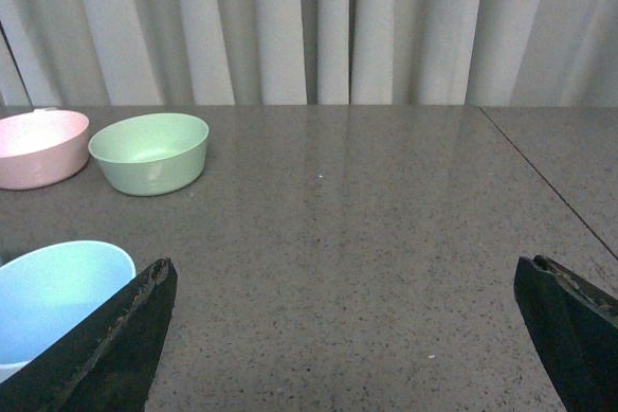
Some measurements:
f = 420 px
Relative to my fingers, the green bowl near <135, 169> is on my left.
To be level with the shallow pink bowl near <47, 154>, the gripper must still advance 28.1 centimetres.
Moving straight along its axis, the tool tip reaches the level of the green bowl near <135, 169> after 25.3 centimetres.
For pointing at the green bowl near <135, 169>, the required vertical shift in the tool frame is down.
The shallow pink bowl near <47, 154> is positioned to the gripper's left.
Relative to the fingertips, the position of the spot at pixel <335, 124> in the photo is higher.
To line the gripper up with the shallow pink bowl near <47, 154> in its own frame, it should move 25.2 centimetres to the left and 11.7 centimetres down.
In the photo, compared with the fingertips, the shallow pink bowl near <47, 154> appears higher.
